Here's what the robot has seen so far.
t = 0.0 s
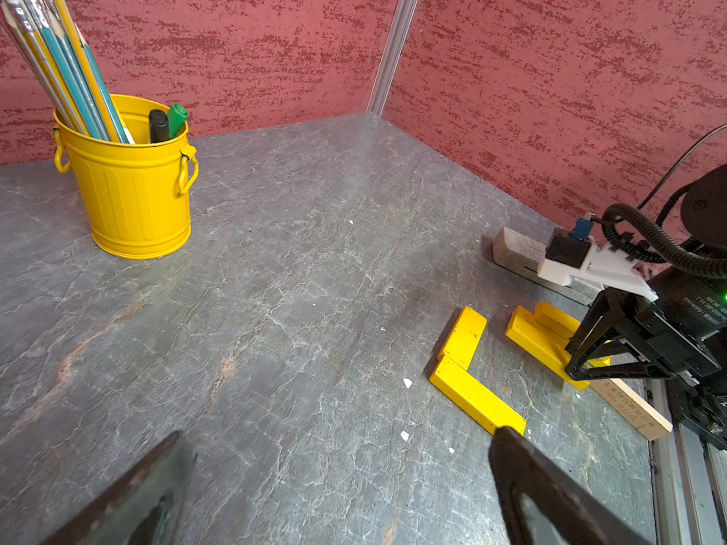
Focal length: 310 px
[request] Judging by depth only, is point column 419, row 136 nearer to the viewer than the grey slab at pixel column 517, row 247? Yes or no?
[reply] No
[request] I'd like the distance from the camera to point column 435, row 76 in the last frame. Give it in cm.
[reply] ~78.2 centimeters
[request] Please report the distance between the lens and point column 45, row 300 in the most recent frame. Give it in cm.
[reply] ~24.0 centimeters
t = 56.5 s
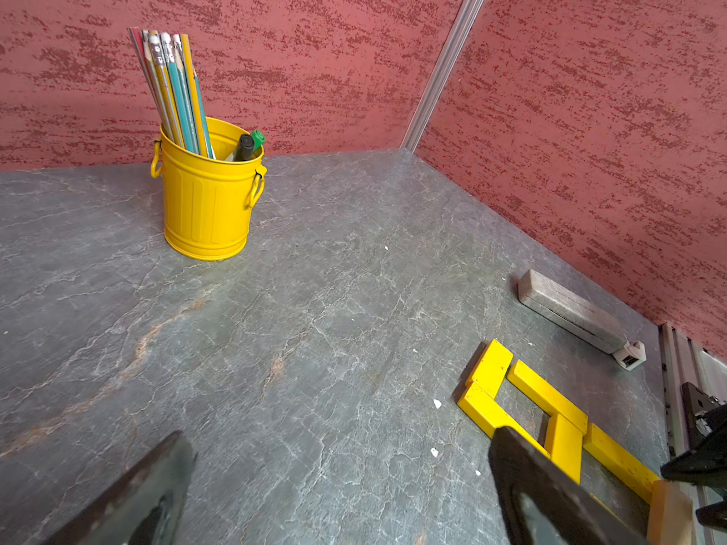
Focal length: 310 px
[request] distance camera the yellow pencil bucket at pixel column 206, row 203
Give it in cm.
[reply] ~29.3 centimeters
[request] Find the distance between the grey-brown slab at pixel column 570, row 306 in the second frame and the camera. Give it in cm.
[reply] ~52.0 centimeters
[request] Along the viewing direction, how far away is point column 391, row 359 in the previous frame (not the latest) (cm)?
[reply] ~32.3 centimeters
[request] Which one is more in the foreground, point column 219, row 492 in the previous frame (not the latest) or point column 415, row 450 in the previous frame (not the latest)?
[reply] Point column 219, row 492 in the previous frame (not the latest)
